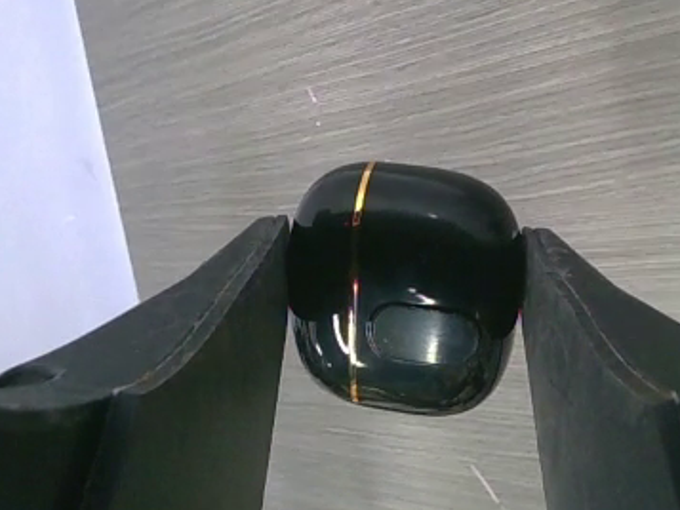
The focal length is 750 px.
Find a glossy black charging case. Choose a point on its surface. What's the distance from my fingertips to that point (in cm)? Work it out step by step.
Where the fingertips would meet: pixel (404, 247), depth ≈ 14.9 cm
Glossy black charging case: pixel (404, 316), depth ≈ 13.6 cm
Ahead = object depth - fingertip depth = 13.6 - 14.9 = -1.3 cm
Right of the fingertips ≈ 0.0 cm
Down from the fingertips ≈ 1.1 cm
Straight-line distance = √(ahead² + right² + down²) = √((-1.3)² + 0.0² + 1.1²) = 1.7 cm
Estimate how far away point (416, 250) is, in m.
0.133
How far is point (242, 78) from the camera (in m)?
0.478
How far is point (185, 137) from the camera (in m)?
0.524
